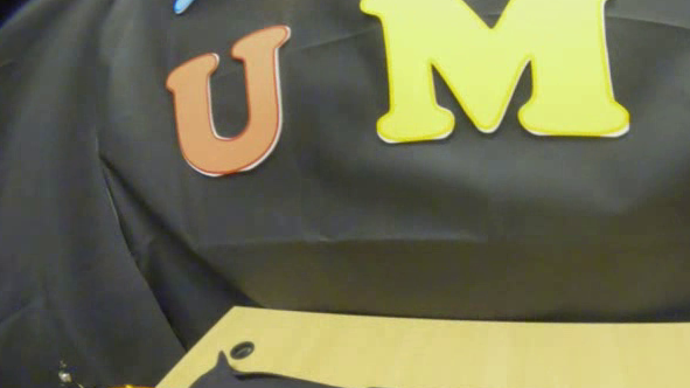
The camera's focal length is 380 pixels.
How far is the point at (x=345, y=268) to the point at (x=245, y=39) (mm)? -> 506
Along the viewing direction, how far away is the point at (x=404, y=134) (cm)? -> 52.2
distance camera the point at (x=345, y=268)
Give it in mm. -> 641
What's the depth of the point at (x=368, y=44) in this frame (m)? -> 0.516
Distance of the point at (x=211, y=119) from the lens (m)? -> 0.657
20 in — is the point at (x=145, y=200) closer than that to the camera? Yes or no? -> No
